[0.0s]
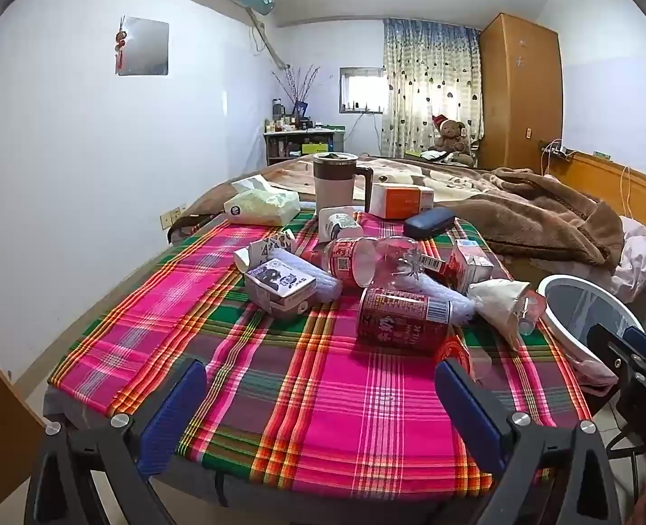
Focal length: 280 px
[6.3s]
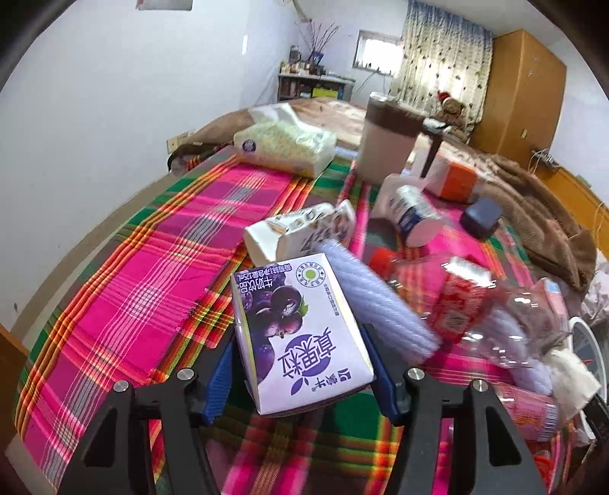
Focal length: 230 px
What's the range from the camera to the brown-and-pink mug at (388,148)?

28.5 cm

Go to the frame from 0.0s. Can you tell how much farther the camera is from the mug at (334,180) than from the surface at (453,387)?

43.4 cm

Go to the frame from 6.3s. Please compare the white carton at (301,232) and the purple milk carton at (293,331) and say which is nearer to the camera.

the purple milk carton

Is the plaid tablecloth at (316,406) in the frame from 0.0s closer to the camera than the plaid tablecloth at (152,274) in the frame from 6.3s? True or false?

false

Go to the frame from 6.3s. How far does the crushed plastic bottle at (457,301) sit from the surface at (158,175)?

150.3 cm

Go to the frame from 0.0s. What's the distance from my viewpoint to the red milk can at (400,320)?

23.5 cm

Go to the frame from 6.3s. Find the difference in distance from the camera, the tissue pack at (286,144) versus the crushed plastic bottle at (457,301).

16.5 cm

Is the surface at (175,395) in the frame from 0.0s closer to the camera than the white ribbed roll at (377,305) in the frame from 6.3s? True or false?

true

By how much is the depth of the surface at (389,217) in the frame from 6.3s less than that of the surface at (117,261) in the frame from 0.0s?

92.7 cm

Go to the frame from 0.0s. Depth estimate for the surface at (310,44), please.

235.3 cm

